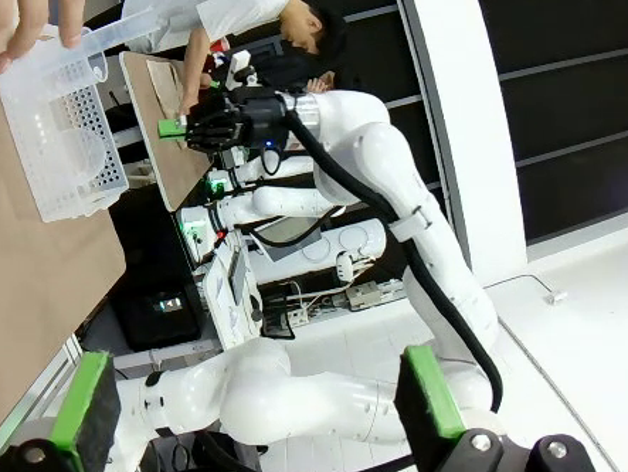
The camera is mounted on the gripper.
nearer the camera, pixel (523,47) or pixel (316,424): pixel (316,424)
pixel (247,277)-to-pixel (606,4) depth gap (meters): 1.74
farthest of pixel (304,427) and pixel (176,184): pixel (176,184)
